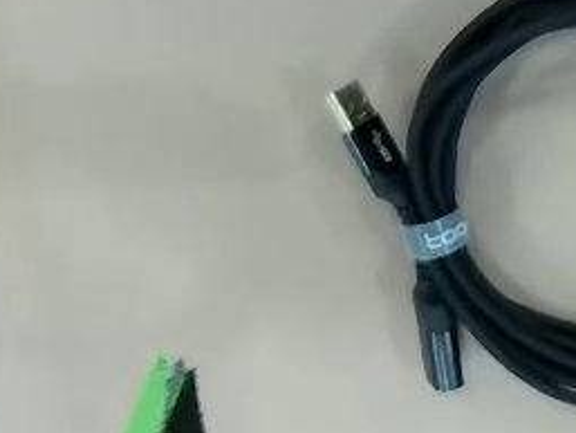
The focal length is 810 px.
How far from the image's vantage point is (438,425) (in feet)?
0.863

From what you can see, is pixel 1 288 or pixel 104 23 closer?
pixel 104 23

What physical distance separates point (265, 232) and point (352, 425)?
0.072 meters

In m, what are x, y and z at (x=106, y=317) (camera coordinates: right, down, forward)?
(-0.063, 0.034, 0.274)

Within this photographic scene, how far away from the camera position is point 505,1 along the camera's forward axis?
217 mm

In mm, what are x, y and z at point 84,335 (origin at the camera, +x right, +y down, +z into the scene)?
(-72, 41, 277)

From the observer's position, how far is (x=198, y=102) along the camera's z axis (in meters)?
0.250

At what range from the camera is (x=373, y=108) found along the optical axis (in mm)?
235

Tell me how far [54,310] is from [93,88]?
7.8cm

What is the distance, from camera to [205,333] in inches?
10.58

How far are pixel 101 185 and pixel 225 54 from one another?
0.059 m

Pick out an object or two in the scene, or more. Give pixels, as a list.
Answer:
- small grey band (435, 238)

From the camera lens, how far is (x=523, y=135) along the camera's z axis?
235 millimetres

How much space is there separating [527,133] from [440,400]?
0.303 ft

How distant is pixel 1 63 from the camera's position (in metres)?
0.259

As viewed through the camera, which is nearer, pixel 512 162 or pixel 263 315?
pixel 512 162

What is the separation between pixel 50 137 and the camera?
26.2 centimetres
